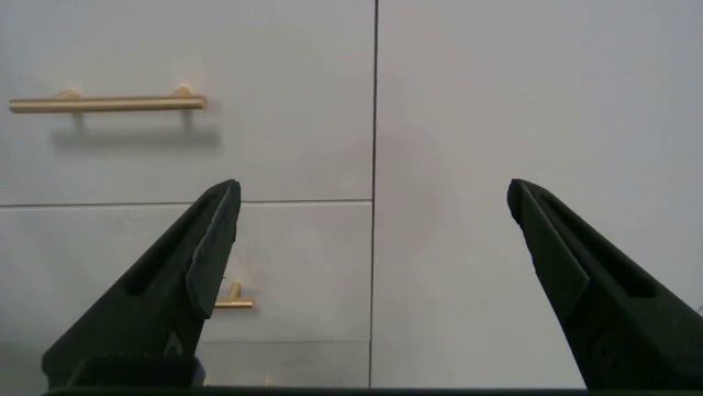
The image puts the spot at pixel x=299, y=374 at a depth of 54.1 centimeters.
The image puts the spot at pixel x=430, y=221 at a depth of 37.0 centimeters.
The image puts the spot at pixel x=100, y=276 at a depth of 40.2 centimeters.
The image puts the spot at pixel x=638, y=79 at a depth of 28.8 centimeters.
The image puts the spot at pixel x=504, y=141 at a depth of 31.8 centimeters.
The image puts the spot at pixel x=324, y=299 at a depth of 43.5 centimeters.
